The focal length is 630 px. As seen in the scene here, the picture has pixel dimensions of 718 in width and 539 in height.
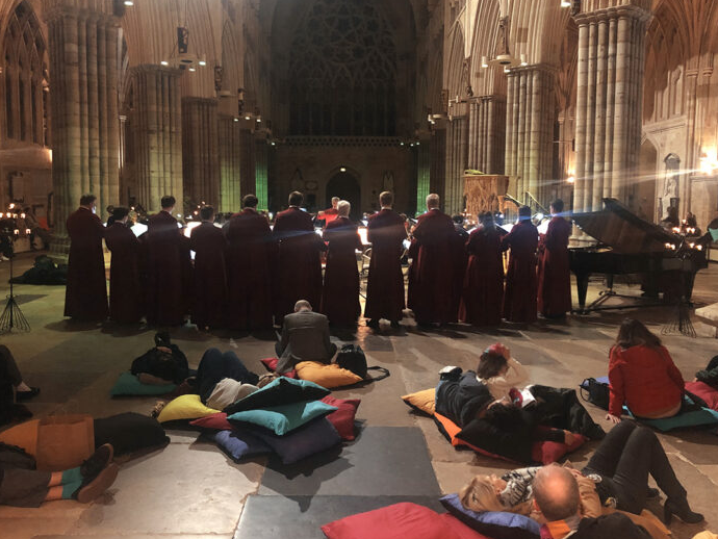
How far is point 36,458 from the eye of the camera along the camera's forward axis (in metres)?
4.01

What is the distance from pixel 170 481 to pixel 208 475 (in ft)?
0.81

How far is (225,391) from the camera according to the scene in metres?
5.08

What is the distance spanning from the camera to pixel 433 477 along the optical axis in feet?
13.7

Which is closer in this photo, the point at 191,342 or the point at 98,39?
the point at 191,342

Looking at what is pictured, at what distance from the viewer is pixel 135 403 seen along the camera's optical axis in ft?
18.0

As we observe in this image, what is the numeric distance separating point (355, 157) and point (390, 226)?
34.4 metres

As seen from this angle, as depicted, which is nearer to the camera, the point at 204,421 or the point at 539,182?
the point at 204,421

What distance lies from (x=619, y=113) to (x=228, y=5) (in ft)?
63.0

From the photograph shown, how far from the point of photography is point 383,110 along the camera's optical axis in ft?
140

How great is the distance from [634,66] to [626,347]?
9517mm

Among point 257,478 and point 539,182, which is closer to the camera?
point 257,478

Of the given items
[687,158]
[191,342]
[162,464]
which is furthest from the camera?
[687,158]

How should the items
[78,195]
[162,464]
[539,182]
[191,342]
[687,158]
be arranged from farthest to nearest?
[687,158]
[539,182]
[78,195]
[191,342]
[162,464]

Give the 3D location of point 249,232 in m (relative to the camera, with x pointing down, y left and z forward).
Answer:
(-0.49, 1.45, 8.34)

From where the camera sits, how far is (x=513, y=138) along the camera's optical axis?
18.3m

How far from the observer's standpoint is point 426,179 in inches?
1440

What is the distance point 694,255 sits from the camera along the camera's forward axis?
997cm

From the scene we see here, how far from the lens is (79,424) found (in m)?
4.02

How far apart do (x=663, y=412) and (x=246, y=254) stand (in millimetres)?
5276

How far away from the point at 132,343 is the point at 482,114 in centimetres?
1750

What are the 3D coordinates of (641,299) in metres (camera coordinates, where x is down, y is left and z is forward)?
(0.52, -4.96, 11.17)

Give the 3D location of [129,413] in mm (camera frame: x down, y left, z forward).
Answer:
(1060, 1689, 4667)
